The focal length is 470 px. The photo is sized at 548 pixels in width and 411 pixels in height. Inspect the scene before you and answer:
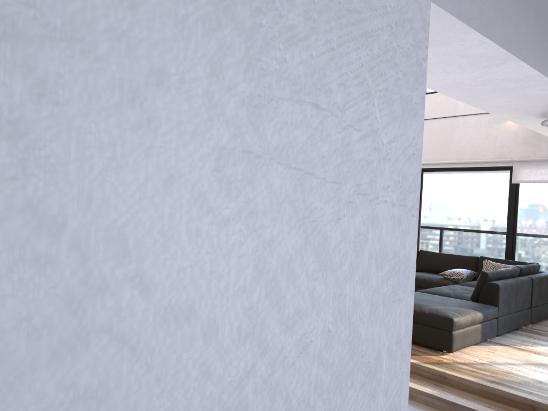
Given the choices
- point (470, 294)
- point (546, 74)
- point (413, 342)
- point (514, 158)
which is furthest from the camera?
point (514, 158)

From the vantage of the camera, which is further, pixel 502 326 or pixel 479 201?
pixel 479 201

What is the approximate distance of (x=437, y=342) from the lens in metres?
4.41

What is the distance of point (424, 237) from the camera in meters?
8.14

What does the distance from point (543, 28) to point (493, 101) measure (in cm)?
72

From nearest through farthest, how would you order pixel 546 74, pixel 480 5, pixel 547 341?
1. pixel 480 5
2. pixel 546 74
3. pixel 547 341

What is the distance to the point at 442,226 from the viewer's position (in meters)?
7.89

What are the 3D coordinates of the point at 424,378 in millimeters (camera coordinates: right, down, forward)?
(1265, 1392, 3984)

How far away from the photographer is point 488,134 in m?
7.30

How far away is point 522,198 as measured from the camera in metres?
7.00

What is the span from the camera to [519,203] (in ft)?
23.0

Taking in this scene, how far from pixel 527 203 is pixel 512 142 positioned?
0.93 metres

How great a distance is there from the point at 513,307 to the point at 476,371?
1.69m

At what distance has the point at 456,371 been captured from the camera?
3898 millimetres

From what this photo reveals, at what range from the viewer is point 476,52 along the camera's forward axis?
2.21m

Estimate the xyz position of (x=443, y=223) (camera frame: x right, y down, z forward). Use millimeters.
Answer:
(2815, 185, 7886)

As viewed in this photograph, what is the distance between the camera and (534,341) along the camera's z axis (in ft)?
16.3

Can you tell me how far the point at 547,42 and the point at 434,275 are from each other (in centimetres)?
480

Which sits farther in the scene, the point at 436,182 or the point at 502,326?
the point at 436,182

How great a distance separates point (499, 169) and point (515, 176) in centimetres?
30

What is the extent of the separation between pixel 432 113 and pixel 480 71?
578cm

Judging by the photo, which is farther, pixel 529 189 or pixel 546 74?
pixel 529 189

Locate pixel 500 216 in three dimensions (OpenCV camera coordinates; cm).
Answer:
(344, 6, 722)
